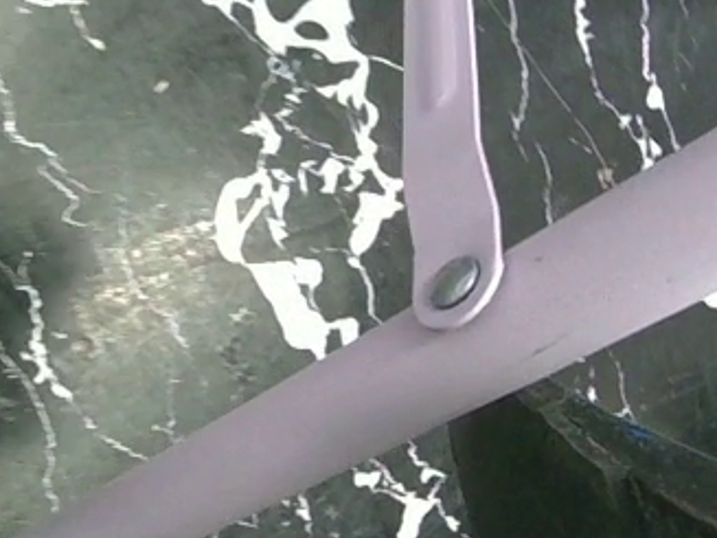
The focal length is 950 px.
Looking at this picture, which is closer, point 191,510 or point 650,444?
point 650,444

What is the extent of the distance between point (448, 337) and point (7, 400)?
118 millimetres

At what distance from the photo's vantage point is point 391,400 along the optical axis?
0.122 m

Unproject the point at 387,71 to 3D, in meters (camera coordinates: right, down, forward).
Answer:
(0.007, -0.051, 0.248)

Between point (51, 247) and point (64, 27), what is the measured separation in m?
0.048

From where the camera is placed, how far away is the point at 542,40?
0.914ft

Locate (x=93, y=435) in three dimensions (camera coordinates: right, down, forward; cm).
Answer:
(-6.0, 3.8, 21.0)

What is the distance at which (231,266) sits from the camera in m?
0.226

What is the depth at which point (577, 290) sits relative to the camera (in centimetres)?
11.2

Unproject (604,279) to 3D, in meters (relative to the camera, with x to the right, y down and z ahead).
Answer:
(0.027, 0.001, 0.111)

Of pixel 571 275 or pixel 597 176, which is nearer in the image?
pixel 571 275

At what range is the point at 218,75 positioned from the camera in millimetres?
220

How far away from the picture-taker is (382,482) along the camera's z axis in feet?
0.854

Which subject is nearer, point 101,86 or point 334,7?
point 101,86

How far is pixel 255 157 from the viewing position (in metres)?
0.228

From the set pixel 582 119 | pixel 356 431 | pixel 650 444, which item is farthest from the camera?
pixel 582 119

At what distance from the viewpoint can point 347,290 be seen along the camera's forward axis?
0.247 metres

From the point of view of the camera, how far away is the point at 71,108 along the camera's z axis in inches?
7.85

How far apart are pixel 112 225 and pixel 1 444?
0.054 metres

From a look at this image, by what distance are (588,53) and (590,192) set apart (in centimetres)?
4.1

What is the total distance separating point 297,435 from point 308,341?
0.378 ft

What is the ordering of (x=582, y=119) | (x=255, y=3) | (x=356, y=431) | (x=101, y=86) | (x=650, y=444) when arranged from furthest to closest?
1. (x=582, y=119)
2. (x=255, y=3)
3. (x=101, y=86)
4. (x=356, y=431)
5. (x=650, y=444)

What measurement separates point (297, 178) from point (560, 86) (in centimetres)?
9.3
